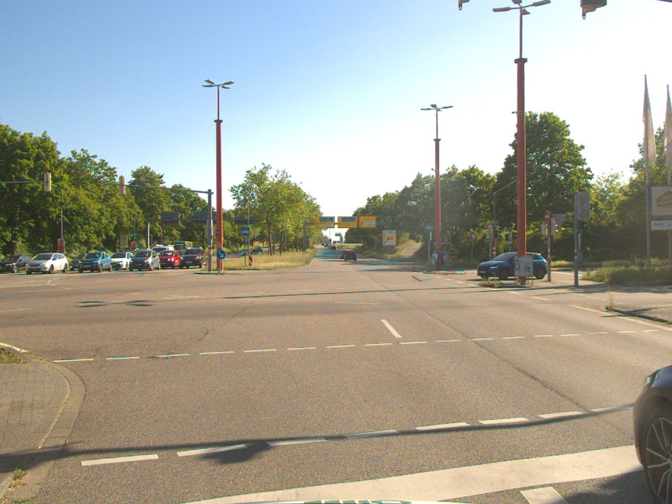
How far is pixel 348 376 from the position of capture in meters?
8.64

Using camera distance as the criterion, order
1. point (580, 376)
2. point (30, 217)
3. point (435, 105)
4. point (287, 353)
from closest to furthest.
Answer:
point (580, 376)
point (287, 353)
point (435, 105)
point (30, 217)

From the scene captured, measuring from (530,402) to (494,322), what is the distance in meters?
8.12

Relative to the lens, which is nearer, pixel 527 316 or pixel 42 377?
pixel 42 377

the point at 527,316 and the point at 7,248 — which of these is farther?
the point at 7,248

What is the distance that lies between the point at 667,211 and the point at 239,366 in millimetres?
31882

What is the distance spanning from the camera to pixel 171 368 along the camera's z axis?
9.03 metres

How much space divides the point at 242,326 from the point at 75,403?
6.76m

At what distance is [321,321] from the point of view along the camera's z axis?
49.2ft

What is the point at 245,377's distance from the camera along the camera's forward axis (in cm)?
852

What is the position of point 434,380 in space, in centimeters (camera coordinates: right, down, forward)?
(121, 152, 843)

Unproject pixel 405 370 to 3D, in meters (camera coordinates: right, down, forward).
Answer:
(0.92, 1.49, 9.02)

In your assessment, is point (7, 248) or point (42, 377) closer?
point (42, 377)

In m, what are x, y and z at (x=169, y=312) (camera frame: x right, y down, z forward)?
(-4.08, 1.42, 16.60)

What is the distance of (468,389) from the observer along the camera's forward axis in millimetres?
7803

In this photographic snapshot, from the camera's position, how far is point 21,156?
61.8 meters

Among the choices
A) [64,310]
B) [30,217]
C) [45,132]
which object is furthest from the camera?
[30,217]

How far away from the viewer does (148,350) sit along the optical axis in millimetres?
10649

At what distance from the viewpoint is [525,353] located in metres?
10.6

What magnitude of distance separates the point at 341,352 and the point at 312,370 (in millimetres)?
1501

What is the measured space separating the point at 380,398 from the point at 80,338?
22.3 feet

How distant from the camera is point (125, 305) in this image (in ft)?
61.5

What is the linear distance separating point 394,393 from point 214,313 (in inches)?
374
